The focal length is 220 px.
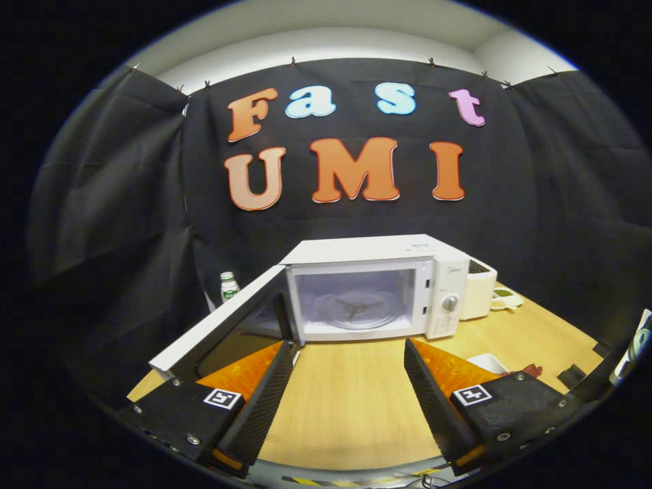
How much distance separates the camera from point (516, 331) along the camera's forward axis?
36.6 centimetres

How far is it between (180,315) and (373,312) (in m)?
0.910

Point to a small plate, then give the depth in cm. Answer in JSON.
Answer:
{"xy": [506, 299], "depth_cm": 51.1}

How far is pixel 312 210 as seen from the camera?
894mm

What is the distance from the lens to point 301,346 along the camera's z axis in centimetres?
50.1

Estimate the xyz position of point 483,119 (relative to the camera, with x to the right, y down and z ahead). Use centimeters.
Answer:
(74.3, -72.0, 70.5)

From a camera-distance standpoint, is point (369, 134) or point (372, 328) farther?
point (369, 134)

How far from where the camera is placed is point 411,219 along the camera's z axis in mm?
859

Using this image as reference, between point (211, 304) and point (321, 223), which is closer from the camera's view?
point (321, 223)

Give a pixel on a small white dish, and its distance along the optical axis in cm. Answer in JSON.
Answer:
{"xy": [488, 363], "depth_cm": 28.4}

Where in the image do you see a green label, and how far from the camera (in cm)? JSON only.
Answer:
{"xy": [229, 285], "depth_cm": 57.3}

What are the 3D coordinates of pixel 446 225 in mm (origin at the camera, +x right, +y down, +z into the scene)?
(510, -100, 847)

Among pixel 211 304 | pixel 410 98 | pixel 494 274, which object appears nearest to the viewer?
pixel 494 274

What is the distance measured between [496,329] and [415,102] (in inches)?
40.91

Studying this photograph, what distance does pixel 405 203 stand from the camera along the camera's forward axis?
848 millimetres

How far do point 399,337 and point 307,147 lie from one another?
0.842 m

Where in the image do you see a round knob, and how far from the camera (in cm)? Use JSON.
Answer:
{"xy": [449, 303], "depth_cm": 42.4}

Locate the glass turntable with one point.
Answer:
(354, 311)

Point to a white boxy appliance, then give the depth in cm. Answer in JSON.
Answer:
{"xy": [477, 288], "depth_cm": 47.2}

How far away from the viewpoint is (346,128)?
2.629 ft

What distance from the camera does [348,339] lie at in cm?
50.2

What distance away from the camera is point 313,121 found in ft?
2.652

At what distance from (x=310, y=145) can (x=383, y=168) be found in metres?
0.316
